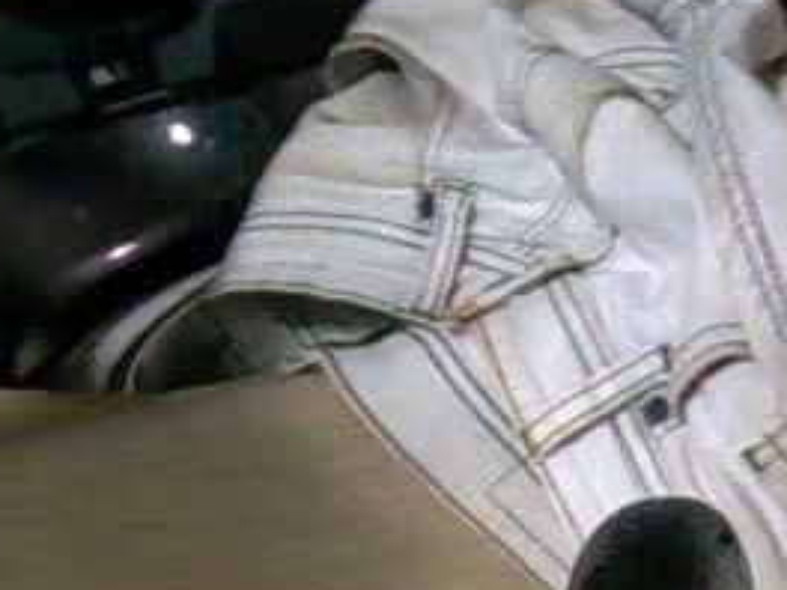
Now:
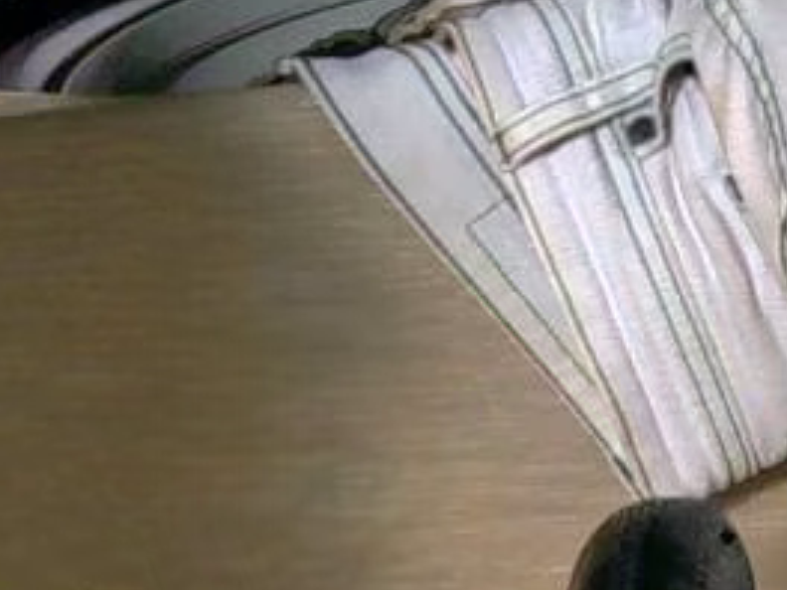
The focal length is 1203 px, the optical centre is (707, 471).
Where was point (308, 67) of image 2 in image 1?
[329, 356]
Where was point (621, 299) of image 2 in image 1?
hidden
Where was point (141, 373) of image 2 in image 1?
out of view
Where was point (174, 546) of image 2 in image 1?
out of view
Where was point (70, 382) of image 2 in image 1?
out of view
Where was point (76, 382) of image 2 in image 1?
out of view
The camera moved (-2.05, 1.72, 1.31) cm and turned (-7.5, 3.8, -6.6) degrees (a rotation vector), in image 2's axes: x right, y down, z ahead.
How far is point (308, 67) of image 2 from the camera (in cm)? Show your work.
Match in image 1: (329, 356)
Lens distortion: small
Corrected for the turn = (329, 356) rotated by (7.5, -3.8, 6.6) degrees = (255, 140)
Shift in y = 140 - 67 = 73 px
Pixels from centre = 140 - 471 = -331 px
Depth = (focal length * move down - pixels from centre * move ahead) / shift = (1203 * 1.72 - (-331) * 1.31) / 73 = (2069.16 - (-433.61)) / 73 = 2502.77 / 73 = 34.3 cm
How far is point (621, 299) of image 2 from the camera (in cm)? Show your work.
Match in image 1: hidden, so can't triangulate
Depth: about 33.8 cm
